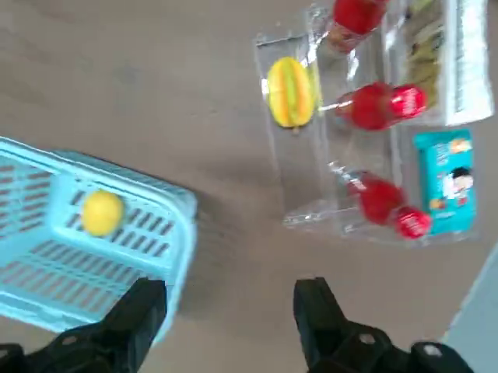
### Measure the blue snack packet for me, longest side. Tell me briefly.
around 11.5 centimetres

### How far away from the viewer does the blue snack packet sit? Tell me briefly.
Close to 32.3 centimetres.

